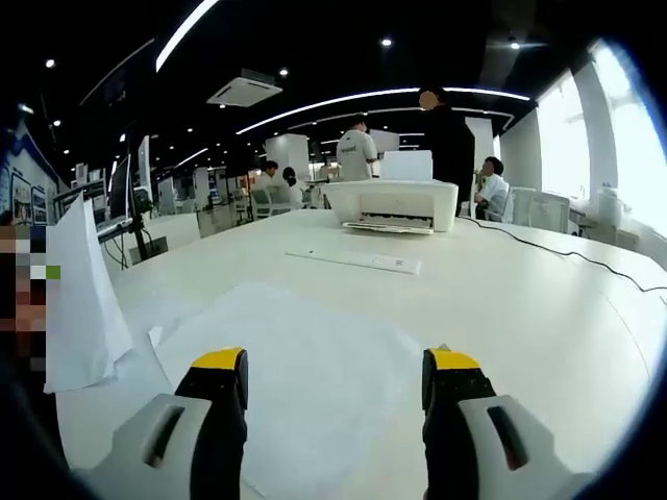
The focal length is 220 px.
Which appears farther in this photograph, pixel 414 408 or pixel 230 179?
pixel 230 179

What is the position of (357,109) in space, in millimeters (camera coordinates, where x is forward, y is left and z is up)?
(4433, -558, 3436)

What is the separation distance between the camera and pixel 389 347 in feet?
0.666

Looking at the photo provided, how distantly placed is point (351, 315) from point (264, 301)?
0.130m

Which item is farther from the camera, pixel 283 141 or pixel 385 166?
pixel 283 141

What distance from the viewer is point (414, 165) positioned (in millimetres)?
821

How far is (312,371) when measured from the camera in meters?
0.179

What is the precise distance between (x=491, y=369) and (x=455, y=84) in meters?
4.295

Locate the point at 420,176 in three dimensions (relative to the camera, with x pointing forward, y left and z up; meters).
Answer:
(0.798, -0.345, 0.308)

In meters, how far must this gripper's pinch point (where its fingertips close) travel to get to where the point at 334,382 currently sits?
0.069

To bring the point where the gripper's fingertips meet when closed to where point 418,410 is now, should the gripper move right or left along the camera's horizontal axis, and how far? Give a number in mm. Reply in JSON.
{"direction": "right", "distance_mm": 53}

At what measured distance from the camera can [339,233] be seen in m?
0.653

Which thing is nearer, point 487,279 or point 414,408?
point 414,408

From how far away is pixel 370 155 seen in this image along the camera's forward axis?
6.813ft

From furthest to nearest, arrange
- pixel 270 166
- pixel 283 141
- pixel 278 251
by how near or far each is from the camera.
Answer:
pixel 283 141
pixel 270 166
pixel 278 251

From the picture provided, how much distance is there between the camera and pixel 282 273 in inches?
15.64

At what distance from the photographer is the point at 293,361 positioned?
19.1 centimetres

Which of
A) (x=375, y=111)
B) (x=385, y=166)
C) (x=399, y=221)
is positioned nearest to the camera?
(x=399, y=221)

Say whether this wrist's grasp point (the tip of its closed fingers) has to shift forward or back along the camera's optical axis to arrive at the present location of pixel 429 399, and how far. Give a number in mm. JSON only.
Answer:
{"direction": "back", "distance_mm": 56}

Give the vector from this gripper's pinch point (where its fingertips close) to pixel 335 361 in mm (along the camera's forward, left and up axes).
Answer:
(62, 11, -48)

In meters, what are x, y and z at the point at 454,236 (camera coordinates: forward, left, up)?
(0.566, -0.347, 0.047)

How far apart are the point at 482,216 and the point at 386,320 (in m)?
2.426

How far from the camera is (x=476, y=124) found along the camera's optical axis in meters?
3.762

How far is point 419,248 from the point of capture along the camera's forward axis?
48.8 centimetres

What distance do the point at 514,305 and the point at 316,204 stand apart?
3.545m

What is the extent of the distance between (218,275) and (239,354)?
0.363 meters

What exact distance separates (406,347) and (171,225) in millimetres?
2175
